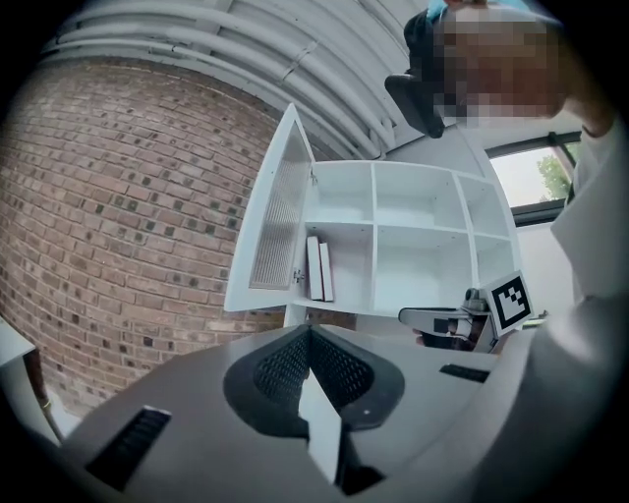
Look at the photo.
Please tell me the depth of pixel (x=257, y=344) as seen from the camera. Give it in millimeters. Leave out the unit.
76
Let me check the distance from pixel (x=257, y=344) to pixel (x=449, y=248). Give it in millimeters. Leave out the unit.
805
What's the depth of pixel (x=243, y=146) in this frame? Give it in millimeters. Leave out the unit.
690
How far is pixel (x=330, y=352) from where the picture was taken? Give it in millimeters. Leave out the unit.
80
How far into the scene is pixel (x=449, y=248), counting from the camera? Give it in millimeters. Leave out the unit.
539
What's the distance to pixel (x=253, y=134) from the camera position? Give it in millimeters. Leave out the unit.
731
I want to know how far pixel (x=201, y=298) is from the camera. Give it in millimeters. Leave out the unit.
522
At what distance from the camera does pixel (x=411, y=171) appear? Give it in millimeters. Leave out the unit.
576
